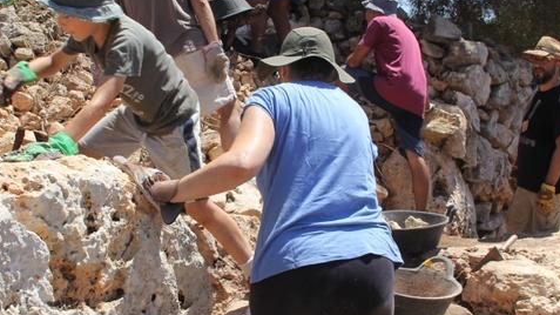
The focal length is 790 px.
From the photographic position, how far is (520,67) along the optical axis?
10.3m

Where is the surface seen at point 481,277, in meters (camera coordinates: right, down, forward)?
(1.22, 0.73, 4.78)

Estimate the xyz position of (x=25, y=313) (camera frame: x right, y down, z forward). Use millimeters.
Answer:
(-721, 440, 2212)

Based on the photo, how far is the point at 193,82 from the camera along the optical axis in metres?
4.74

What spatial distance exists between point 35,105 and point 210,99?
1.78 metres

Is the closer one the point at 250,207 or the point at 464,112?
the point at 250,207

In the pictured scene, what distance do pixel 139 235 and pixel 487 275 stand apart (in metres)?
2.73

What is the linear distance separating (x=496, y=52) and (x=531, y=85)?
2.71ft

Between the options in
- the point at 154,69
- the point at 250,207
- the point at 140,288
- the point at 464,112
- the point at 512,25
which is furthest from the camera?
the point at 512,25

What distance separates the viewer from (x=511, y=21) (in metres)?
11.0

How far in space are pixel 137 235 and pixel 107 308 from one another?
0.28m

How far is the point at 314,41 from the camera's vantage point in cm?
299

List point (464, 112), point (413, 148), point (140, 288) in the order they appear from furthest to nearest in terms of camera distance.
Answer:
1. point (464, 112)
2. point (413, 148)
3. point (140, 288)

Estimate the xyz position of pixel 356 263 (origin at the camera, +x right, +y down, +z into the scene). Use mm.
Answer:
(252, 351, 2604)

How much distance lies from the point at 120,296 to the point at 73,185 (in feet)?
1.46

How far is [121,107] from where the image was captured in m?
3.67

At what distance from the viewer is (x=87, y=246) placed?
8.03ft

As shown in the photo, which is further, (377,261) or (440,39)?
(440,39)

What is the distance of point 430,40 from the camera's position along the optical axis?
9.20 metres

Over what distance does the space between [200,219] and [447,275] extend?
1484 mm

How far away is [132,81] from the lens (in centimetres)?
343

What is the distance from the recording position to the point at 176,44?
4.84 m
